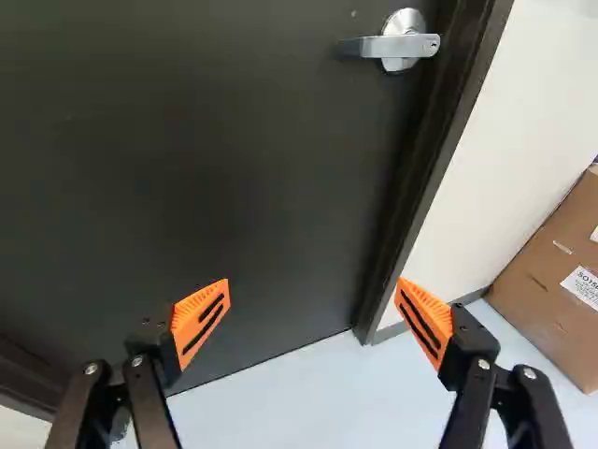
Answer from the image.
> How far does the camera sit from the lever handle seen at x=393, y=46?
The depth is 29.9 centimetres.
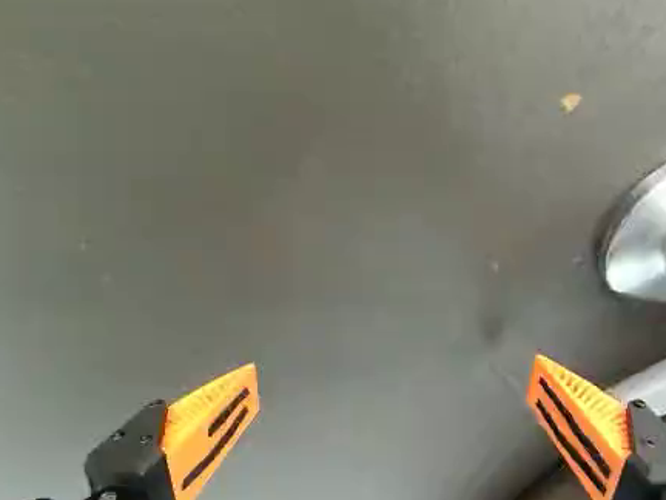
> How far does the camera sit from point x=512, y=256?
The depth is 16.8 centimetres.
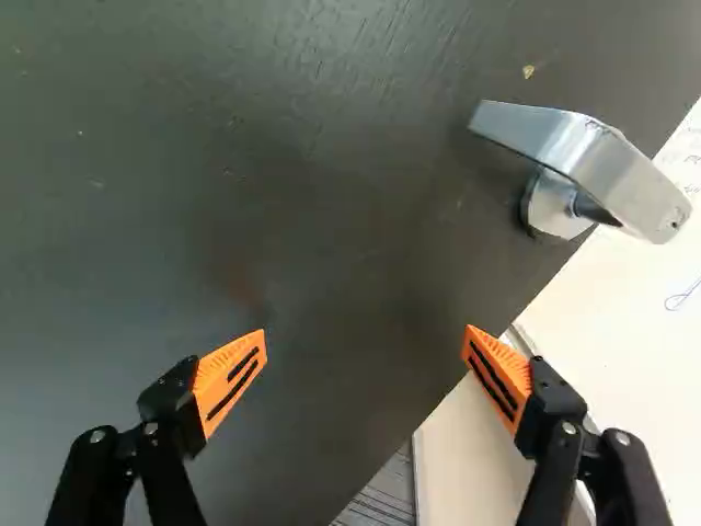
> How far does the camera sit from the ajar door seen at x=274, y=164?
The depth is 13.5 centimetres.
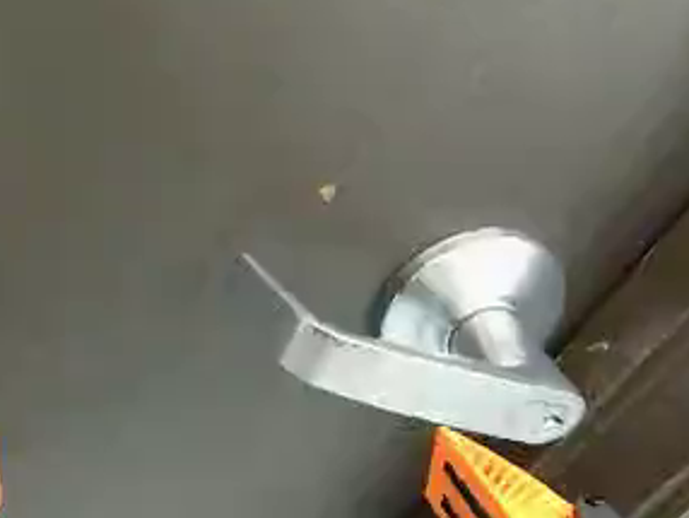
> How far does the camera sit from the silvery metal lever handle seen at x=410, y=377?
The depth is 21.0 centimetres.
